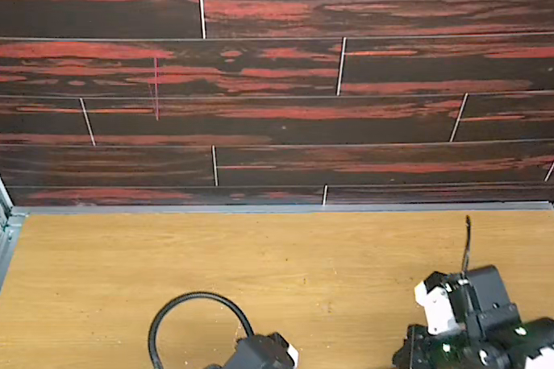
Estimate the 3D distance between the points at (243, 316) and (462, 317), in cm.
27.5
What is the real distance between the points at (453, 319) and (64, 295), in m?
0.70
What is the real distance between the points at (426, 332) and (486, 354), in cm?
15.0
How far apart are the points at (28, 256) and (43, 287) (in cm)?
9.1
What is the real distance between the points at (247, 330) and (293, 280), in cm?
34.6
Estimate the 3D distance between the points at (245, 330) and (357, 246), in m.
0.46
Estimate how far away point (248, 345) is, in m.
0.63
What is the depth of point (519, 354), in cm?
59.7
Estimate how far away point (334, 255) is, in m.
1.15
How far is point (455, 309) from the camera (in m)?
0.70
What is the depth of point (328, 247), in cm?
117.0
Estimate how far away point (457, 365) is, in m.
0.72
